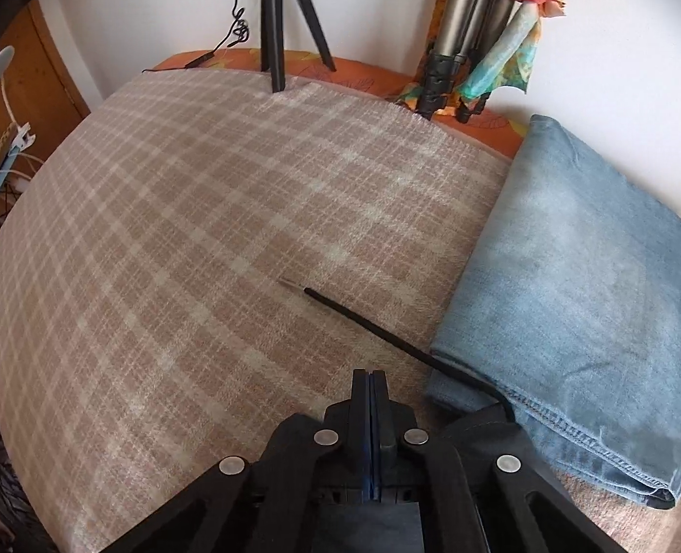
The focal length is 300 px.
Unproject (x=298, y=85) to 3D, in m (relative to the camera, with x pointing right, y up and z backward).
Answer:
(-0.050, 0.211, -0.281)

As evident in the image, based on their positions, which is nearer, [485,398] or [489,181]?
[485,398]

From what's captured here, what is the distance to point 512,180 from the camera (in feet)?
0.610

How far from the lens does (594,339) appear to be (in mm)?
125

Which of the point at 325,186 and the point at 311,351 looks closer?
the point at 311,351

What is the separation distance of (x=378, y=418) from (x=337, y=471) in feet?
0.069

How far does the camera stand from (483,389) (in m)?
0.120

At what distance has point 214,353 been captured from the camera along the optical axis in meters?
0.161

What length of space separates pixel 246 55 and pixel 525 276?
1.605 feet

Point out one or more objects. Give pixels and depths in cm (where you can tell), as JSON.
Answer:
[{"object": "drawstring", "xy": [369, 324], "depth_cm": 15.6}, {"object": "blanket", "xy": [189, 263], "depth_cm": 18.9}, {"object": "wooden cabinet", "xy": [43, 73]}]

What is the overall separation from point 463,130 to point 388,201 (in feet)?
0.418

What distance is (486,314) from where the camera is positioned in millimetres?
136

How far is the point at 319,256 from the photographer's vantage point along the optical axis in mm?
186

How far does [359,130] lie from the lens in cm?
23.8

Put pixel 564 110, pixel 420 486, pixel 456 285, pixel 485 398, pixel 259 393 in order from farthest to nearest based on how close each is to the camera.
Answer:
pixel 564 110 > pixel 456 285 > pixel 259 393 > pixel 485 398 > pixel 420 486

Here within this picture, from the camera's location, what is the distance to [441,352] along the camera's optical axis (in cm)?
13.5

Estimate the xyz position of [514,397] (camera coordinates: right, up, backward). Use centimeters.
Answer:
(8.2, -5.7, -11.7)

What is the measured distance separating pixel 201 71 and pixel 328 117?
287 mm
